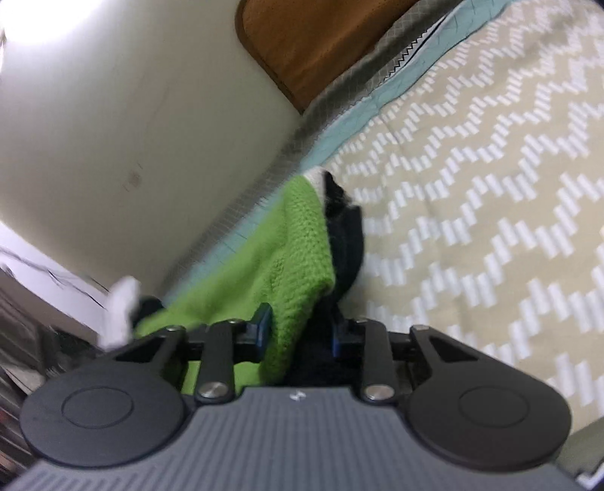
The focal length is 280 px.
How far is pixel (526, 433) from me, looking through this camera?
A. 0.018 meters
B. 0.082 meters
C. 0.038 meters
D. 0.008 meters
C. 0.038 meters
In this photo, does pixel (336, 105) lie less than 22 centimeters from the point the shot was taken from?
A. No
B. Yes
A. No
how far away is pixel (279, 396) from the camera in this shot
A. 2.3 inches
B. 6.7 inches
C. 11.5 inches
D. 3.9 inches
A. 2.3 inches
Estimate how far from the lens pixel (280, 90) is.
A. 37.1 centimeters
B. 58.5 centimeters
A. 37.1 centimeters
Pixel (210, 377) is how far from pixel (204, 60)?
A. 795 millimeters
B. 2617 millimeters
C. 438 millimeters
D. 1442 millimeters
C. 438 millimeters
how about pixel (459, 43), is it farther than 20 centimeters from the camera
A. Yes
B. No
A. Yes
